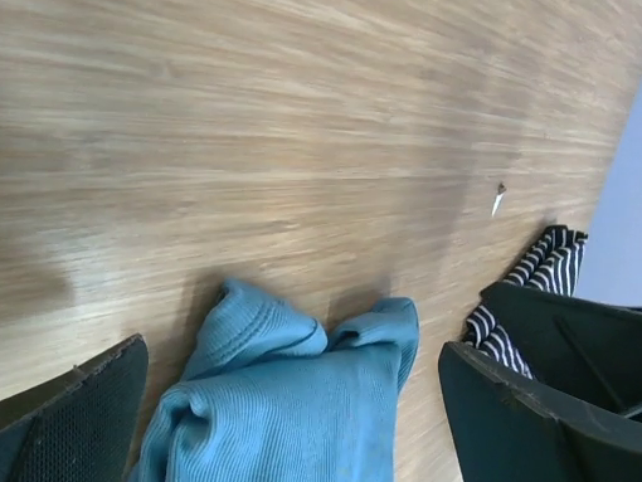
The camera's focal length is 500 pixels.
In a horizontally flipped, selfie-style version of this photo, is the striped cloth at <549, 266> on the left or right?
Left
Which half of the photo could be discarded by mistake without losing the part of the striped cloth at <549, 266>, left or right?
Left
